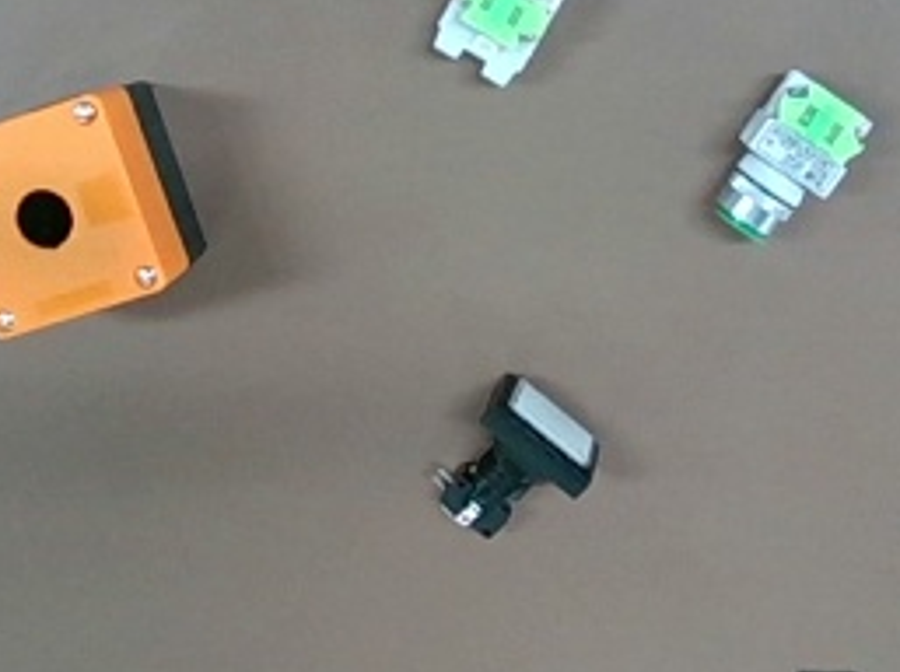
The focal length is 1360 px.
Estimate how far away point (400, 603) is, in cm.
58.5
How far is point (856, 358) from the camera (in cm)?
55.7
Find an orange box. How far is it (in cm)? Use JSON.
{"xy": [68, 201], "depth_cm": 49.2}
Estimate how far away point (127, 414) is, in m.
0.575
